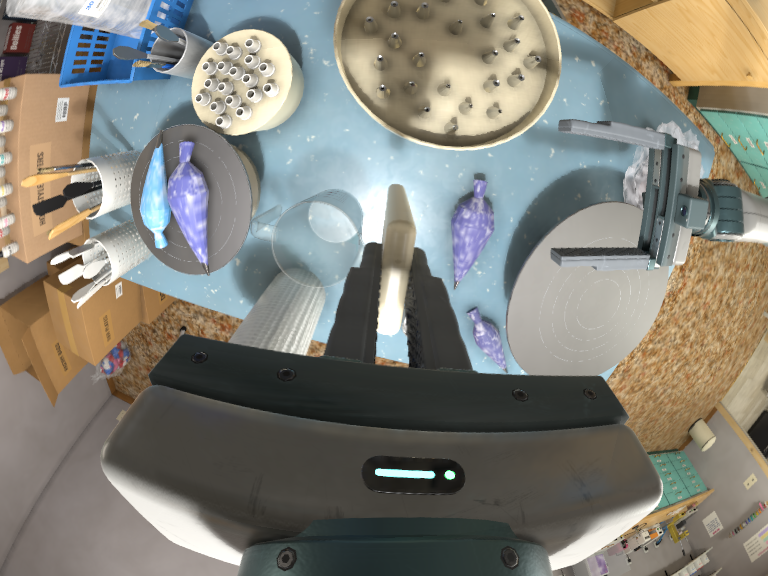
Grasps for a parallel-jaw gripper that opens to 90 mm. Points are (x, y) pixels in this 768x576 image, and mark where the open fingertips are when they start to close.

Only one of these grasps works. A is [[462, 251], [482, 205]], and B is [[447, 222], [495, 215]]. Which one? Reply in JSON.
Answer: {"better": "B", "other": "too_narrow"}

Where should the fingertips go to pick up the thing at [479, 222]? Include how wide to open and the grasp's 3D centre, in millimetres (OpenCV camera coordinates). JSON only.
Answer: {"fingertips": [[447, 231], [496, 227]], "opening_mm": 89, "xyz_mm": [153, -102, 530]}

